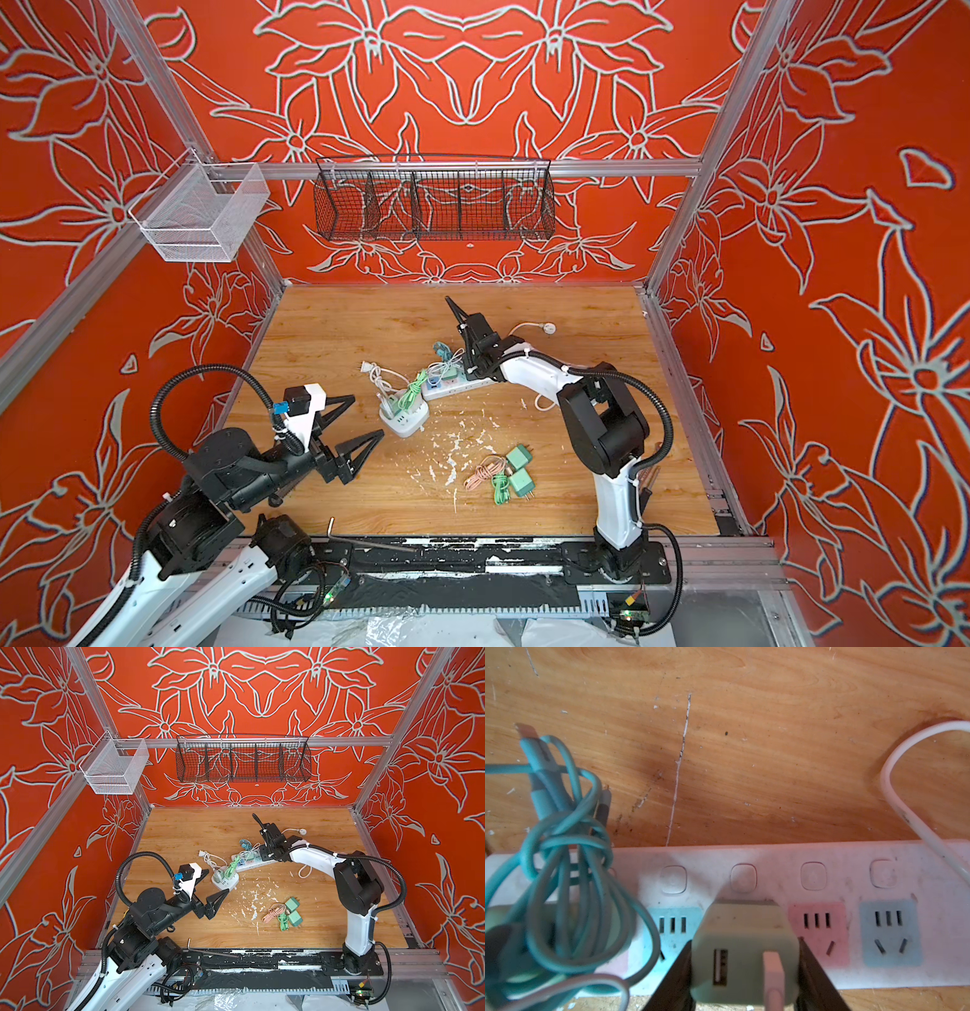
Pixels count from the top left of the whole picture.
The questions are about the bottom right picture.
- In this wrist-cam shot, is the power strip at (940, 875) on the left or the right side of the fingers?
- Right.
- Is the pink connector at (773, 976) positioned less than 7.2 cm from the arm's fingertips?
- Yes.
- How far forward must the end effector still travel before its fingertips come level with the power strip at (940, 875)?
- Roughly 3.9 cm.
- Quick one: in the hand's frame, is the power strip at (940, 875) up or down from the tool line, and how far?
- Up 0.7 cm.
